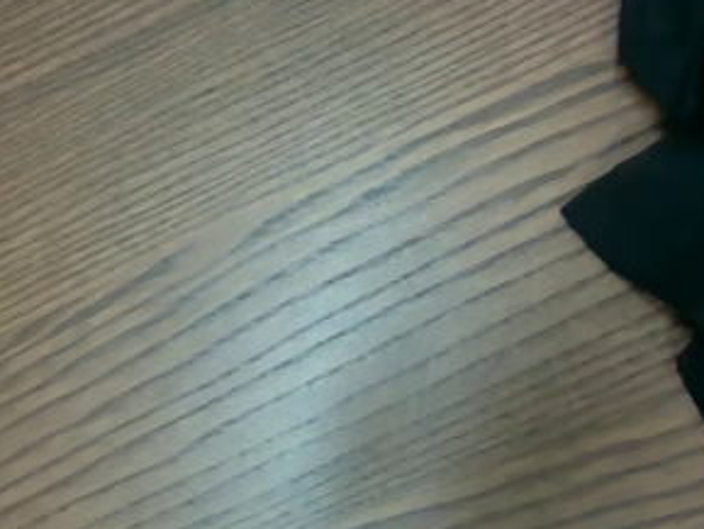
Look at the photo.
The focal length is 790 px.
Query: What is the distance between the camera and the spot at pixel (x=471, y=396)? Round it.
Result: Around 29 cm.
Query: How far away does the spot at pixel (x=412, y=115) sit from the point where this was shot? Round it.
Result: The camera is 30 cm from the spot at pixel (x=412, y=115).
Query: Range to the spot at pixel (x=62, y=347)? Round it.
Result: Estimated at 31 cm.
